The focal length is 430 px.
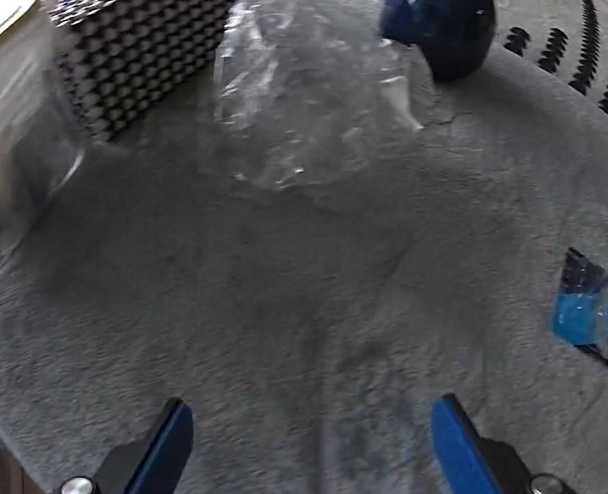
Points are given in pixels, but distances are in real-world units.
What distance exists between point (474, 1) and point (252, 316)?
0.30 meters

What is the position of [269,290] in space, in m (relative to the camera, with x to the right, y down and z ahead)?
(-0.020, 0.024, 0.240)

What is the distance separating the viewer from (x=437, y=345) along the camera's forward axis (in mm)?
232

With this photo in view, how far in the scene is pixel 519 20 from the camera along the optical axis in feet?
1.42

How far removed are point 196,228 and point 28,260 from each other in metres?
0.12

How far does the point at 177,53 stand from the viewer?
11.58 inches

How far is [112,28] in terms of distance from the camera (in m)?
0.23

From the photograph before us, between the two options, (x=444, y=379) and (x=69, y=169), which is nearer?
(x=444, y=379)

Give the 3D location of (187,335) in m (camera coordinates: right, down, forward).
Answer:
(-0.064, 0.047, 0.223)

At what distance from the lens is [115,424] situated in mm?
195

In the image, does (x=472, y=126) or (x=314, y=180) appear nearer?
(x=314, y=180)

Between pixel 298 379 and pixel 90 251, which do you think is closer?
pixel 298 379

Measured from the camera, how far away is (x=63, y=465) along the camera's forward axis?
180mm

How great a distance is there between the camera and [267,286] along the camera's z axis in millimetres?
241

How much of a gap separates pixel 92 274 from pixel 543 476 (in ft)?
0.81

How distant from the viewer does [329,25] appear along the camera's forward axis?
231 mm

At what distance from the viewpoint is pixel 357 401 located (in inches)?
8.39

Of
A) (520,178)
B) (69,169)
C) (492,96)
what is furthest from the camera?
(492,96)

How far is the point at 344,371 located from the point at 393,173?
5.66 inches

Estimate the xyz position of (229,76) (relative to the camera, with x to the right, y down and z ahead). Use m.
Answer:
(-0.037, -0.086, 0.199)

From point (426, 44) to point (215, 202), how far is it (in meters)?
0.22

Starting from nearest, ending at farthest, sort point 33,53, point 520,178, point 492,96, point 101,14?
point 33,53, point 101,14, point 520,178, point 492,96

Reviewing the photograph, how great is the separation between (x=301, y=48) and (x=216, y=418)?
204mm
